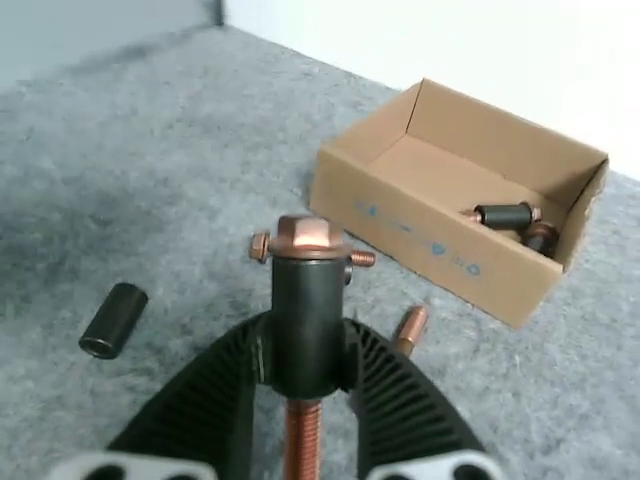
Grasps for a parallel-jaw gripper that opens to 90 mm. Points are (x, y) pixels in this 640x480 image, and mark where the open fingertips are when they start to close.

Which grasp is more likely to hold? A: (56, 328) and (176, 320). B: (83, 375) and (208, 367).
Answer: A

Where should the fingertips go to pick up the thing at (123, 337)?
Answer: [[77, 315], [157, 330]]

